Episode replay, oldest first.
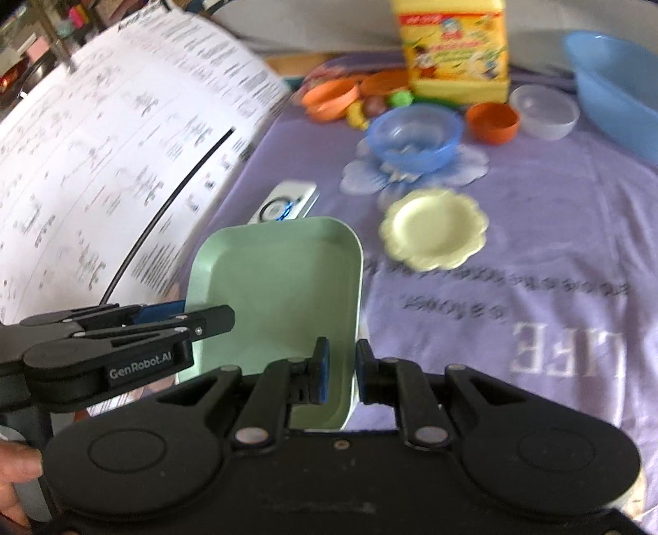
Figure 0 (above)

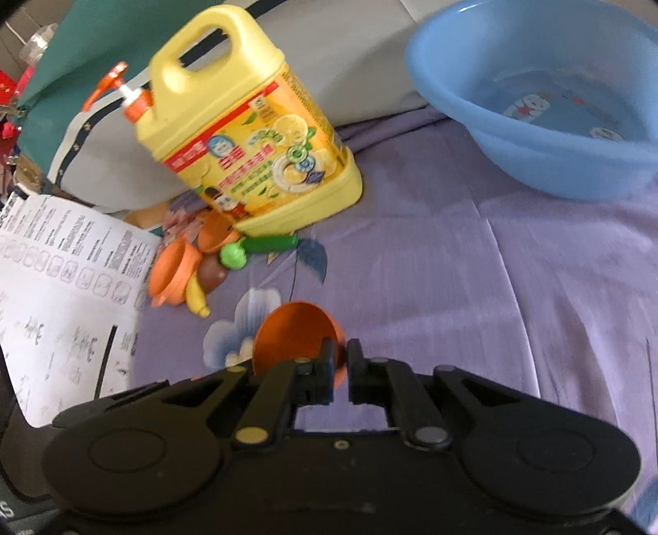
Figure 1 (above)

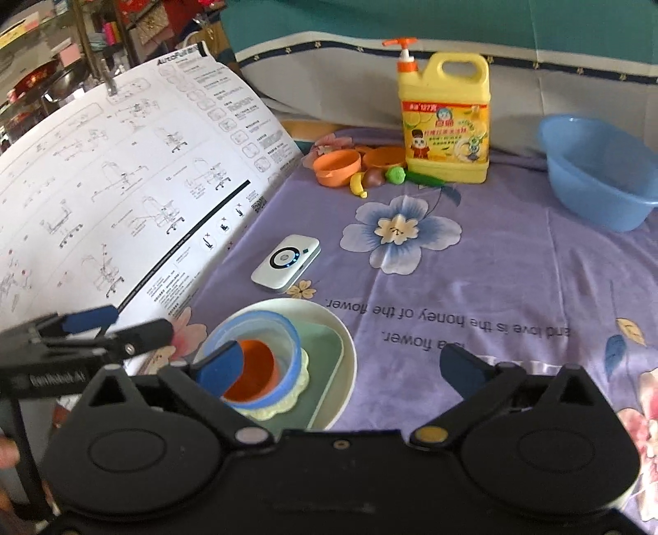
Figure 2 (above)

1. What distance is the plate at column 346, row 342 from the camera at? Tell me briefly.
300 millimeters from the camera.
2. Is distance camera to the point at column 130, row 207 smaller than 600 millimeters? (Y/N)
Y
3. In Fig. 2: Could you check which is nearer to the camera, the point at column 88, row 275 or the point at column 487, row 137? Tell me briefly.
the point at column 88, row 275
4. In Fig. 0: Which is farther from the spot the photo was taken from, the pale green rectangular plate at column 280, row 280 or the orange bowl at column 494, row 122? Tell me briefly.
Looks like the orange bowl.
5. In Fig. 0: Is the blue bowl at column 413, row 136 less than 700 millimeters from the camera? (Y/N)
Y
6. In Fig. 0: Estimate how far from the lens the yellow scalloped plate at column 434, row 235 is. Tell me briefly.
Maybe 274 millimeters.
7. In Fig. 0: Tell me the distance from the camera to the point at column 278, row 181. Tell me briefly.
I'd estimate 395 millimeters.
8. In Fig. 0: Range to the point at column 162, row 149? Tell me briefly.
Looks like 411 millimeters.
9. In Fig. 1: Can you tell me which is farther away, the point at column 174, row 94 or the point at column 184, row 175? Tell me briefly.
The point at column 184, row 175.
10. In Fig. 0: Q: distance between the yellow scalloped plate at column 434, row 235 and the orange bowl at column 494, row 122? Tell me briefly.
Straight line: 191 millimeters.
